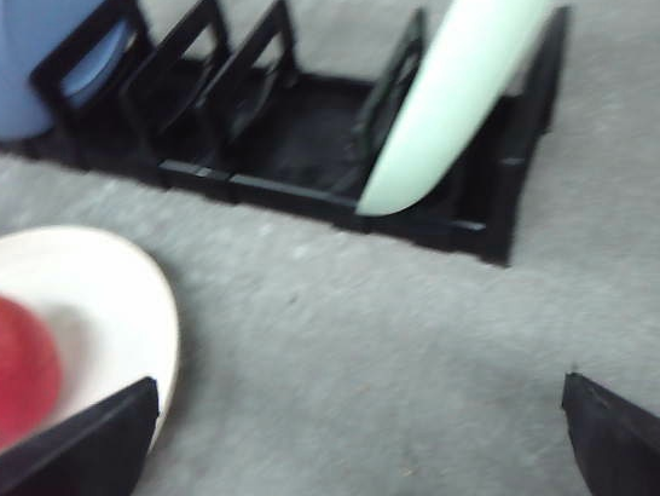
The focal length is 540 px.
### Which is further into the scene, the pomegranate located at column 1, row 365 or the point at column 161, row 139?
The point at column 161, row 139.

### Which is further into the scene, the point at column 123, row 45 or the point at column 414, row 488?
The point at column 123, row 45.

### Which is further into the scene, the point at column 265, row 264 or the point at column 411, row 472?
The point at column 265, row 264.

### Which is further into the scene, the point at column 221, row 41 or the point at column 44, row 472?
The point at column 221, row 41.

